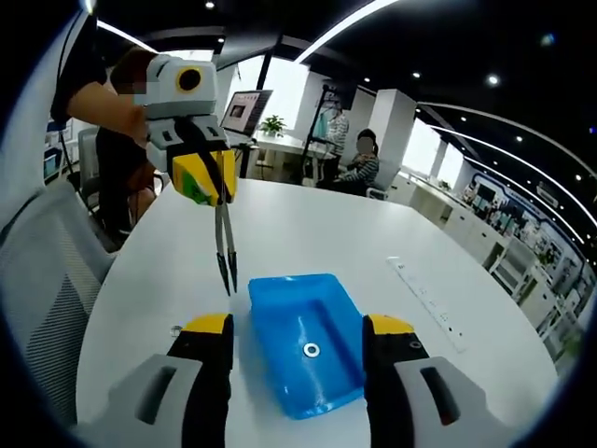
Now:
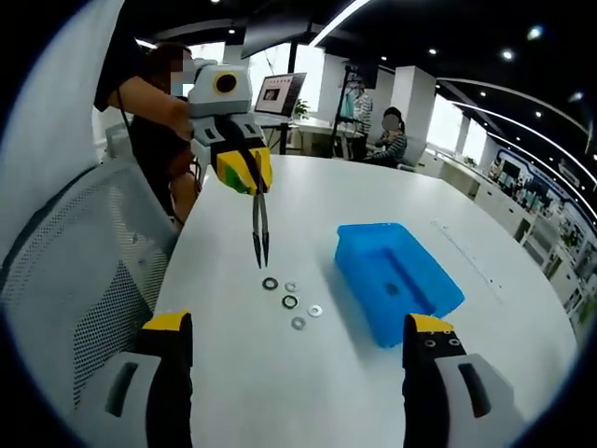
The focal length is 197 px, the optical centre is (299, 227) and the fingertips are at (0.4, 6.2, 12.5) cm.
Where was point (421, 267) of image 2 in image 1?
[350, 327]
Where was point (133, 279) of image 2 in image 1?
[80, 300]
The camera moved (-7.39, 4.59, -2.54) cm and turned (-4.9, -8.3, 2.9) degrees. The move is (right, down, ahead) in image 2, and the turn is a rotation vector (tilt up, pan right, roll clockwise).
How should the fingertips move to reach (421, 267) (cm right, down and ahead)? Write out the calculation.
Same point in image 1: (350, 327)
Lens distortion: too large to triangulate
Estimated depth ≈ 24.3 cm
Right of the camera ≈ 17.6 cm
Down from the camera ≈ 5.7 cm
Offset = (right, down, depth) − fingertips = (17.6, 5.7, 24.3) − (0.4, 6.2, 12.5) = (17.2, -0.5, 11.8) cm
Between the fingers? no
